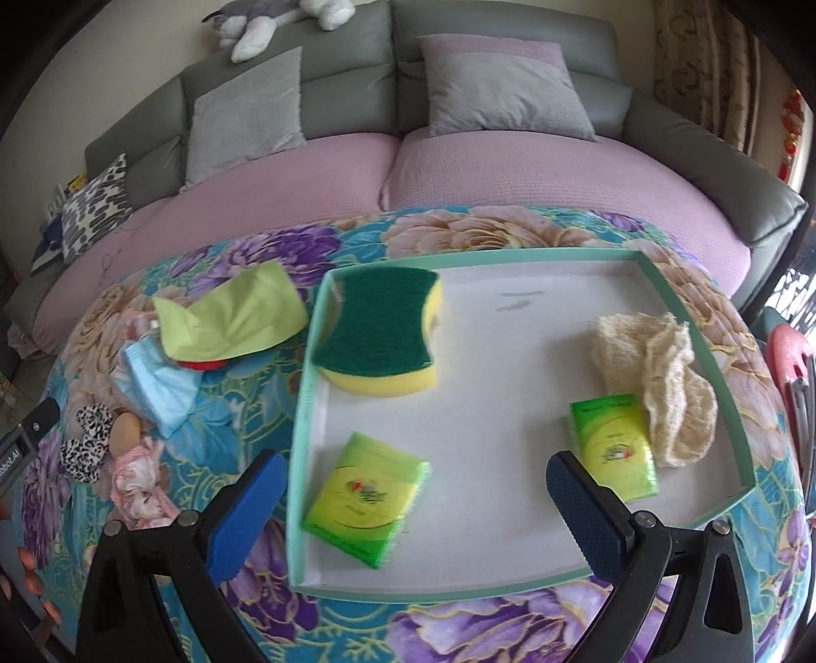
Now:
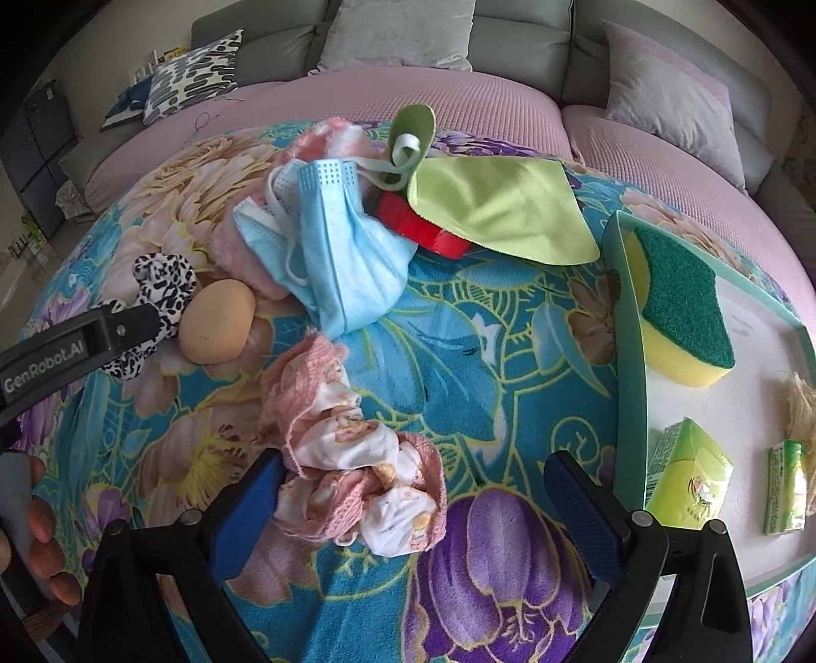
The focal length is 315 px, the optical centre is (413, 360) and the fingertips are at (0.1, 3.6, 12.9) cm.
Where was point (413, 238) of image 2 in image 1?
[188, 367]
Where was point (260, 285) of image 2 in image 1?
[138, 413]
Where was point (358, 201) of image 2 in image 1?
[158, 356]
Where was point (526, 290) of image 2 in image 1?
[265, 370]
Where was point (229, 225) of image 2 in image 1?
[114, 383]
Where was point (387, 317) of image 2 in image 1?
[192, 415]
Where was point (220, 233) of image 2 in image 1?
[114, 386]
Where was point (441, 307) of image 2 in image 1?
[216, 401]
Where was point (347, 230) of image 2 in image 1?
[151, 378]
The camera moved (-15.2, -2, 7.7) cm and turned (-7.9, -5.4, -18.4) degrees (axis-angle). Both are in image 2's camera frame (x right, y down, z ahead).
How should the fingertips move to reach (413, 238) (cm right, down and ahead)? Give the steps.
Same point in image 1: (188, 367)
Lens distortion: too large to triangulate
Estimated depth ≈ 14.3 cm
Right of the camera ≈ 0.0 cm
Down from the camera ≈ -5.8 cm
Offset = (right, down, depth) − fingertips = (0.0, -5.8, 14.3) − (0.1, 3.6, 12.9) = (-0.1, -9.4, 1.4) cm
Between the fingers? no
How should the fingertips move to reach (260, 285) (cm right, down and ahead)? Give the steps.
Same point in image 1: (138, 413)
Lens distortion: too large to triangulate
Estimated depth ≈ 15.1 cm
Right of the camera ≈ -8.2 cm
Down from the camera ≈ -4.0 cm
Offset = (right, down, depth) − fingertips = (-8.2, -4.0, 15.1) − (0.1, 3.6, 12.9) = (-8.3, -7.6, 2.2) cm
Between the fingers? no
